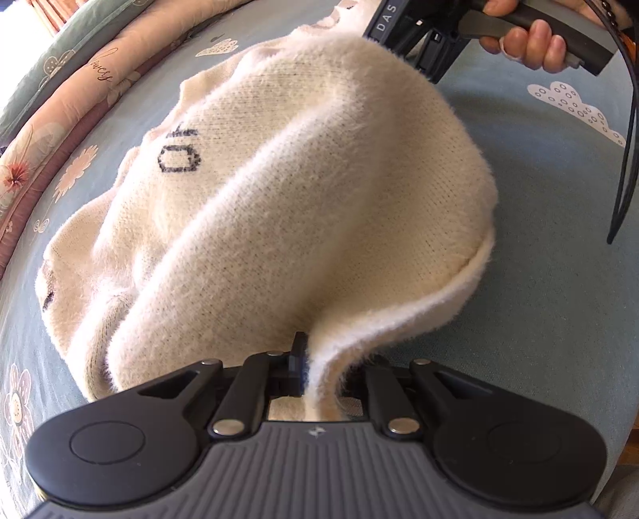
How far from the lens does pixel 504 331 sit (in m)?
0.151

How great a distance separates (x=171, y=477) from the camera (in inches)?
1.73

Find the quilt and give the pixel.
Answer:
(60, 100)

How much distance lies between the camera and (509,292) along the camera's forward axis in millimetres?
158

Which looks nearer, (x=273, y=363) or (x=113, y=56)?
(x=273, y=363)

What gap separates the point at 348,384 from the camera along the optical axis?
4.08 inches

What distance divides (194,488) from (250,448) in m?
0.017

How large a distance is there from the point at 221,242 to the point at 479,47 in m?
0.405

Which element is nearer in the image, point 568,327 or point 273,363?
point 273,363

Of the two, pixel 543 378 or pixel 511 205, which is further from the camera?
pixel 511 205

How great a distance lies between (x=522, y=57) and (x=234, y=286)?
9.69 inches

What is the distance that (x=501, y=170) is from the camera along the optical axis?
191 millimetres

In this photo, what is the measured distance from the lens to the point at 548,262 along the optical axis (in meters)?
0.156

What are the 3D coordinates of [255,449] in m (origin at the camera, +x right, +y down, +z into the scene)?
(-0.014, 0.039, 0.056)

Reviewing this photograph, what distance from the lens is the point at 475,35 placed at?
160 millimetres

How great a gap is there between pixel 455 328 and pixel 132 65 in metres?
0.870

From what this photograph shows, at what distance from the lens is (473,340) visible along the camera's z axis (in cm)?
15.4

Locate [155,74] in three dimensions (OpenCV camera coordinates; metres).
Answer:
(-0.394, -0.474, 0.531)
